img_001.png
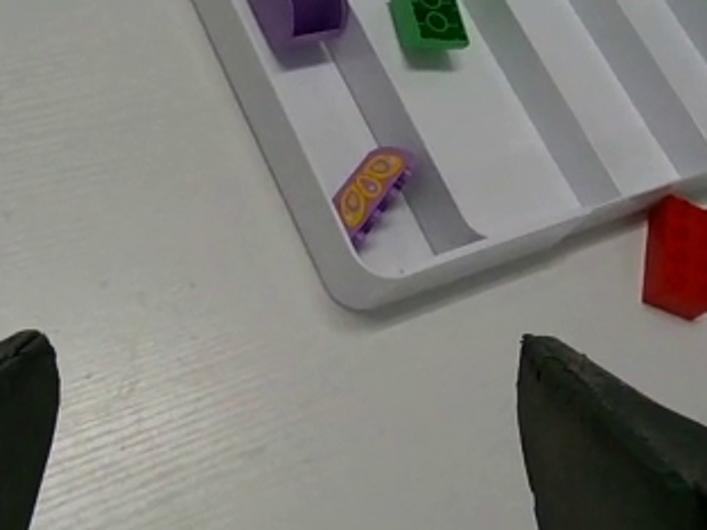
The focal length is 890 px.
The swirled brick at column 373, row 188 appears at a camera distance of 0.429 m.
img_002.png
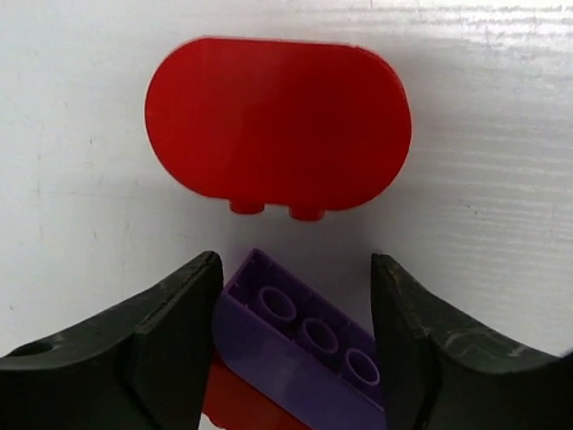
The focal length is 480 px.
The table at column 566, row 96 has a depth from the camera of 0.124 m.
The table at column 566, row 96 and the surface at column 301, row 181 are 0.076 m apart.
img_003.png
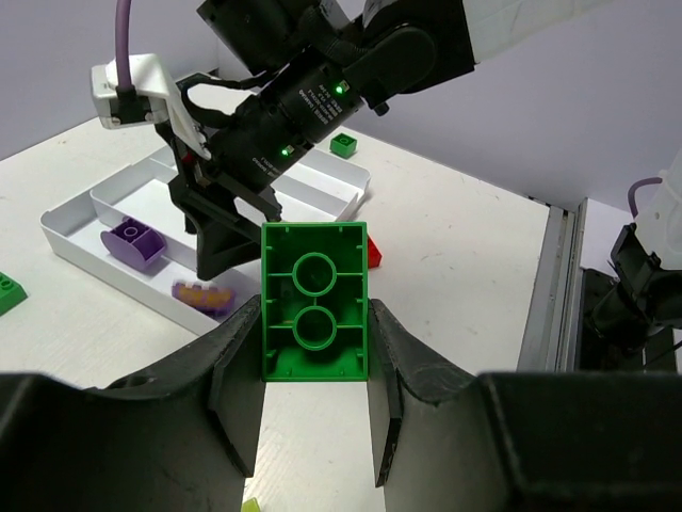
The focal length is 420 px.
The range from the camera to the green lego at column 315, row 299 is 0.131 m.
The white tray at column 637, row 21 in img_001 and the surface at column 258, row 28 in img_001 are 0.266 m apart.
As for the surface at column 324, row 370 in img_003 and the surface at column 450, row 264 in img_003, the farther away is the surface at column 450, row 264 in img_003.
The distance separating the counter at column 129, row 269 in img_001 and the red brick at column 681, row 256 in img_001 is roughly 0.298 m.
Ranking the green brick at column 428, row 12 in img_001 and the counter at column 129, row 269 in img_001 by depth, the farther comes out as the green brick.
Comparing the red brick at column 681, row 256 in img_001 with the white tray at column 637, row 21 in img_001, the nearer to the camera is the red brick.
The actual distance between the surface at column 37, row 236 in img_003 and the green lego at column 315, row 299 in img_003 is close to 0.483 m.
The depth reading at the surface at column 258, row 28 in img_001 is 0.486 m.
